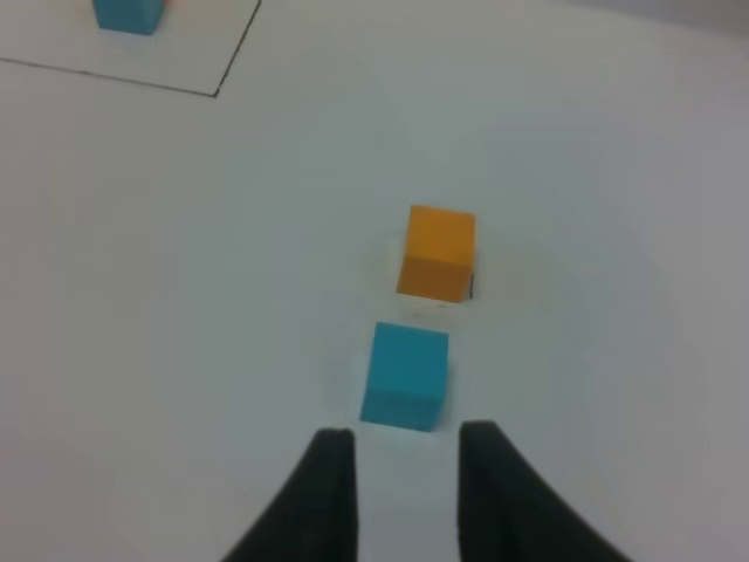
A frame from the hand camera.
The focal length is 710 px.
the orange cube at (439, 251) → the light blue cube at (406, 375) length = 3.3 in
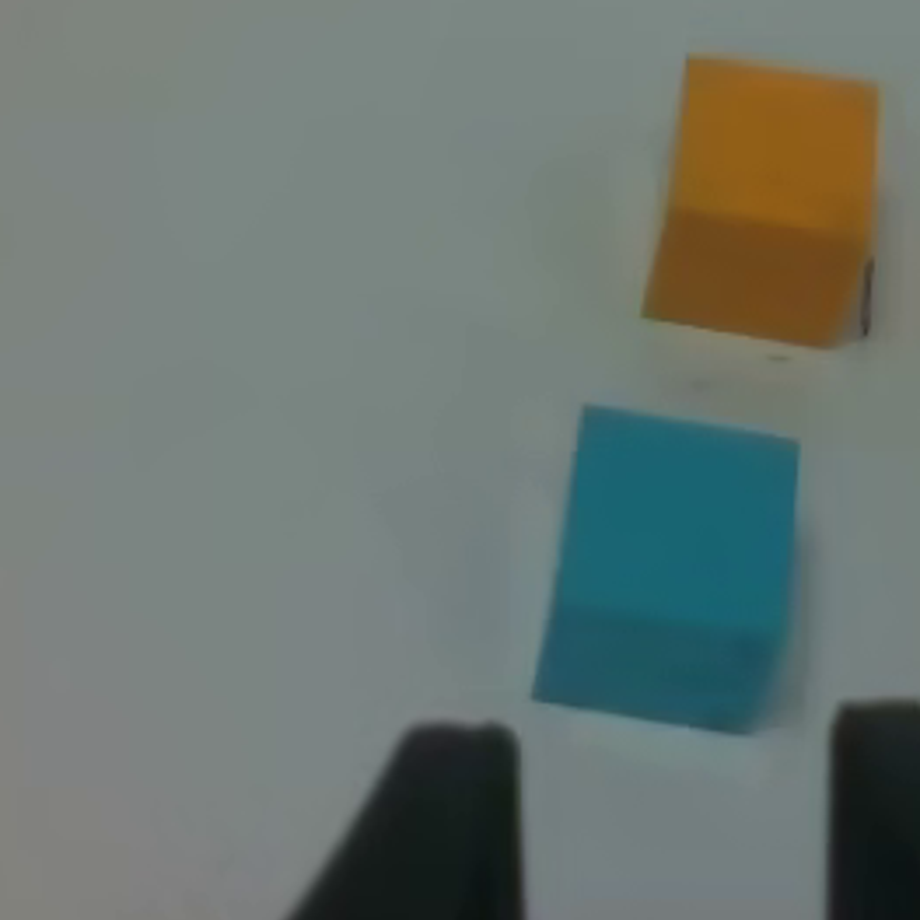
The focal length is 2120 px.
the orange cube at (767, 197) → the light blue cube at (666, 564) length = 3.3 in
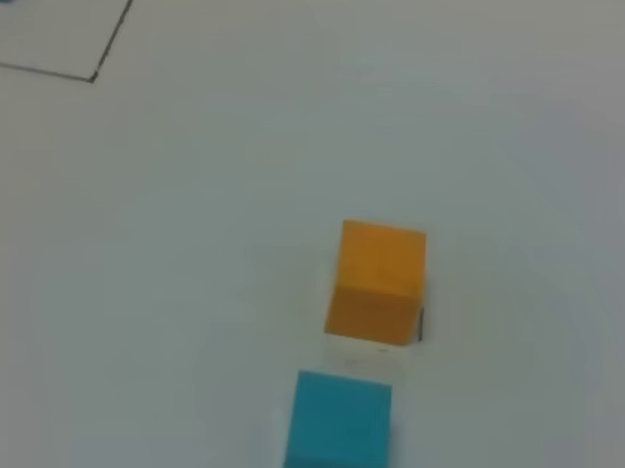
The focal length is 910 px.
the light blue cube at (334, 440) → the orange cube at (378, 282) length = 3.3 in
